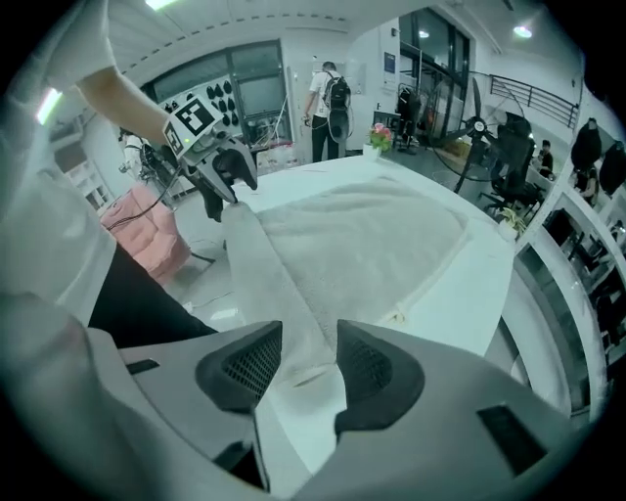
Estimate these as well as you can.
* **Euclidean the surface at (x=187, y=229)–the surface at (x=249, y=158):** 1.996 meters
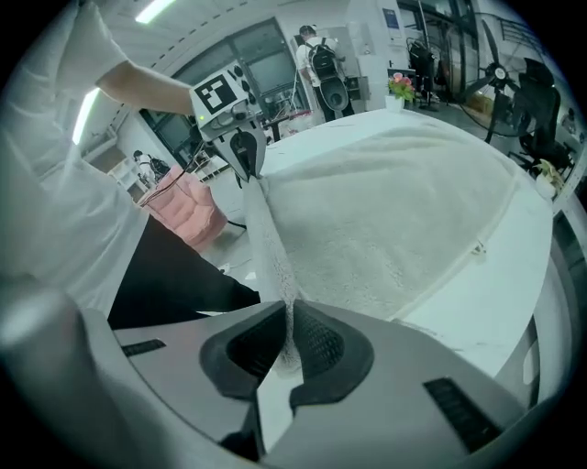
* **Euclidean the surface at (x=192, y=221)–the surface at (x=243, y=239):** 0.509 meters
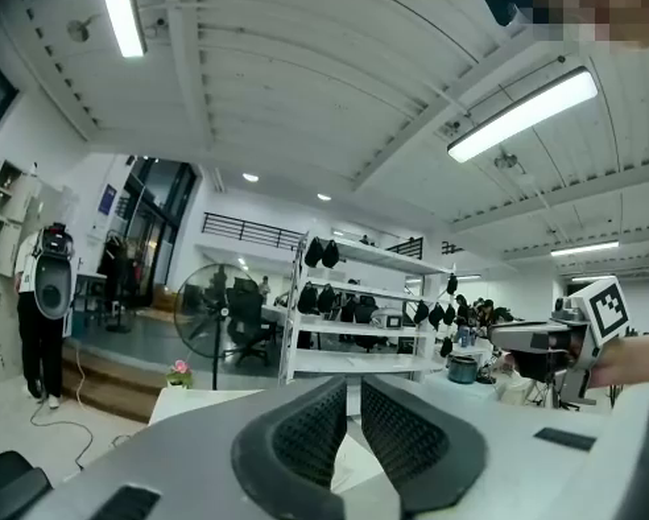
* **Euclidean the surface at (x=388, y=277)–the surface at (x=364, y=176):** 3.551 meters
